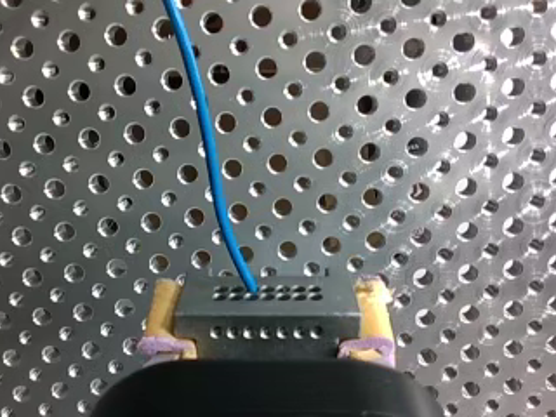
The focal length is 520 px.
Depth reading at the spot at 332,214? Roughly is fine.
=> I'd estimate 9 in.
is the spot at 19,30 further away than 15 in from cam
(yes/no)
=> No.
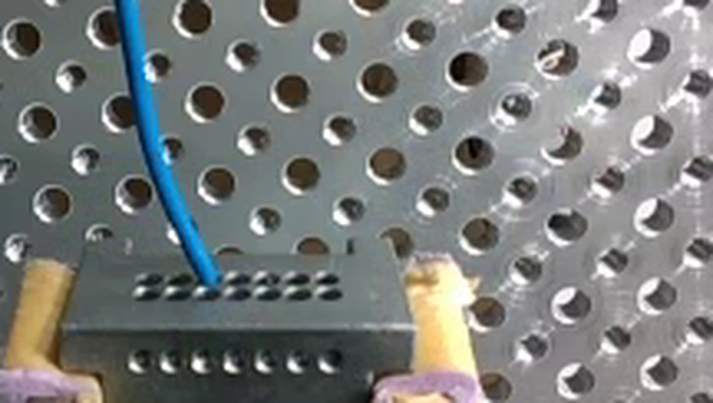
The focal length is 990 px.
Depth reading at the perforated bench seen at 599,61? Roughly is fine.
=> I'd estimate 9 in.
is the spot at 612,272 further away than 7.1 in from cam
(yes/no)
=> Yes.
